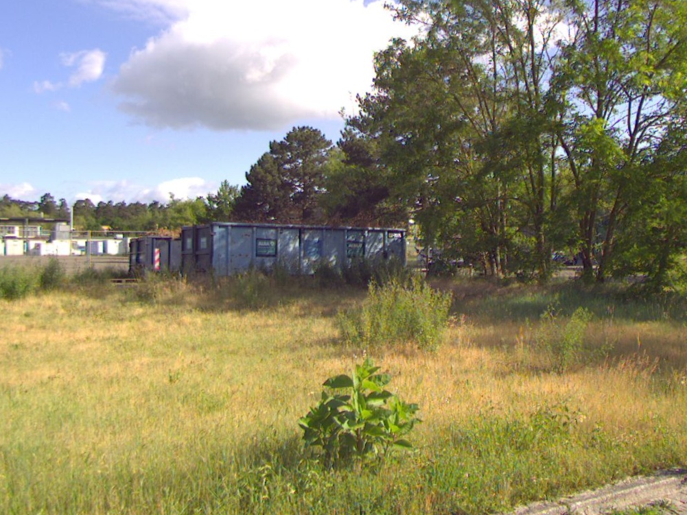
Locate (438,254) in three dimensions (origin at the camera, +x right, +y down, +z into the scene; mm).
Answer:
(2633, -73, 18745)

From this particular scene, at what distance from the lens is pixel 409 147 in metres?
16.6

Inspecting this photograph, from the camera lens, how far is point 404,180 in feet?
53.0

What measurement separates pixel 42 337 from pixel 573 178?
12535 mm

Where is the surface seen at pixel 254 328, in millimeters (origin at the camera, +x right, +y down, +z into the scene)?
(-1403, 1067, 10690)

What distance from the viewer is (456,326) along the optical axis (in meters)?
11.1

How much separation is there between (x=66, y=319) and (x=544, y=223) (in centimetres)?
1052

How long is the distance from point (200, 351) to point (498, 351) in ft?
12.8

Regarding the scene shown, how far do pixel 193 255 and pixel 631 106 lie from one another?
470 inches

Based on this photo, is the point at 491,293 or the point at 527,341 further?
the point at 491,293

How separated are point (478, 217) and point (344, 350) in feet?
34.0

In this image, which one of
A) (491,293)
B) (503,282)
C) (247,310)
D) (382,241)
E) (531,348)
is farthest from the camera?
(382,241)

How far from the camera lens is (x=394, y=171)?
59.0 ft

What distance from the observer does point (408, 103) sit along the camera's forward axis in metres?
19.7

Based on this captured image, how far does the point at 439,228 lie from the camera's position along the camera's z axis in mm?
18750

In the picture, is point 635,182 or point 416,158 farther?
point 416,158

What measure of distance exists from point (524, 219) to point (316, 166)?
54.9 metres

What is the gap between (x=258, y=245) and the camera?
19.0 m

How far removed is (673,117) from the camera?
44.0 feet

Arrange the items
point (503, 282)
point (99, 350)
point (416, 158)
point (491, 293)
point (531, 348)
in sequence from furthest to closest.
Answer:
point (416, 158) > point (503, 282) > point (491, 293) > point (531, 348) > point (99, 350)

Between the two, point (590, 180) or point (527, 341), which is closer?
point (527, 341)

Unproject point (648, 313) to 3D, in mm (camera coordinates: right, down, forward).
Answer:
(5564, 971, 12313)

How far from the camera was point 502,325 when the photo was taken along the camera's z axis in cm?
1094
